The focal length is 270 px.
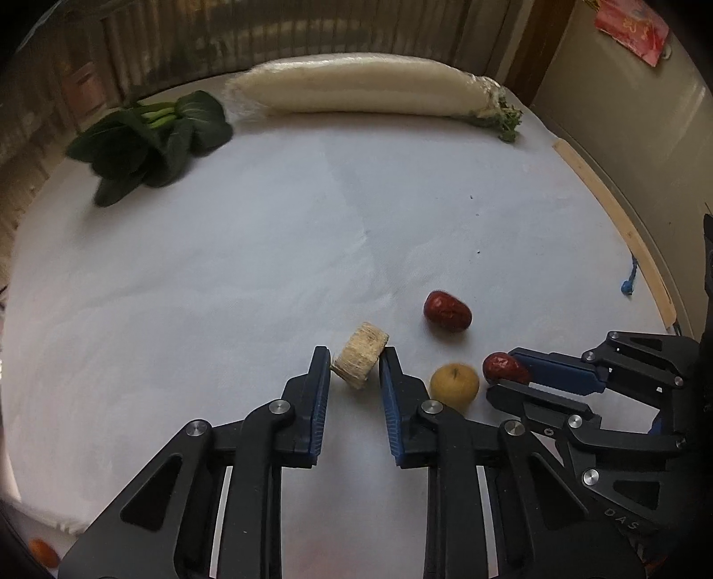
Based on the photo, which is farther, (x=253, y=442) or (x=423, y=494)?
(x=423, y=494)

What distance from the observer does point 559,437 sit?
0.256ft

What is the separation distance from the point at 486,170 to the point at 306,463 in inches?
10.62

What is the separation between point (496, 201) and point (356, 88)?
0.166 metres

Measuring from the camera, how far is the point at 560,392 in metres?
0.132

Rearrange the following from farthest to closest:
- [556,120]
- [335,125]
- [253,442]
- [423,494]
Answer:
[556,120] > [335,125] > [423,494] > [253,442]

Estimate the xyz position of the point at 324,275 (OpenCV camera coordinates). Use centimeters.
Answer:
(-1.6, -0.9, 15.7)

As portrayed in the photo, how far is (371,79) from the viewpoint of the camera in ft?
0.669

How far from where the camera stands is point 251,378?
12.7 cm

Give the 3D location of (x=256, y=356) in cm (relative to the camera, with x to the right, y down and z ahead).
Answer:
(-5.0, 3.4, 13.3)

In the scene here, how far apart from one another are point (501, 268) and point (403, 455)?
15.5 centimetres

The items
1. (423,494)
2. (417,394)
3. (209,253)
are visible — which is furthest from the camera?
(209,253)

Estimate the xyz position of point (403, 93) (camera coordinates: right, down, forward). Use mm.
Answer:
(50, -198, 221)

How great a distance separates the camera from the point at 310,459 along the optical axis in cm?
6.7

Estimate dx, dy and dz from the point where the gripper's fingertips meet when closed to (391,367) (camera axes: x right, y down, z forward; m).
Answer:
(0.015, -0.005, -0.029)

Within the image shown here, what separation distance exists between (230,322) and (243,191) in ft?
0.331

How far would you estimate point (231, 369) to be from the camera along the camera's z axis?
0.128m

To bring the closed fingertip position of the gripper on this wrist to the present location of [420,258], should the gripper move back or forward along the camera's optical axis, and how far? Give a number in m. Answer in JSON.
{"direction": "forward", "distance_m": 0.039}

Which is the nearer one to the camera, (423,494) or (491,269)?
(423,494)

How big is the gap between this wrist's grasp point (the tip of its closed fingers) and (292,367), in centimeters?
3.1

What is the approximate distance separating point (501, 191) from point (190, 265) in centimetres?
25.7

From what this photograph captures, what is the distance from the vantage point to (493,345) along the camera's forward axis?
148mm

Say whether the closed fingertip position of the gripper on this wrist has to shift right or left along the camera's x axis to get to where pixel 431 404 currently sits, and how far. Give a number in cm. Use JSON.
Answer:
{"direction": "right", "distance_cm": 2.5}

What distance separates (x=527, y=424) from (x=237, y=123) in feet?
1.073

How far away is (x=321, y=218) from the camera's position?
0.175 meters

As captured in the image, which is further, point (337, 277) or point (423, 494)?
point (337, 277)

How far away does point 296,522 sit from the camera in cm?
9.6
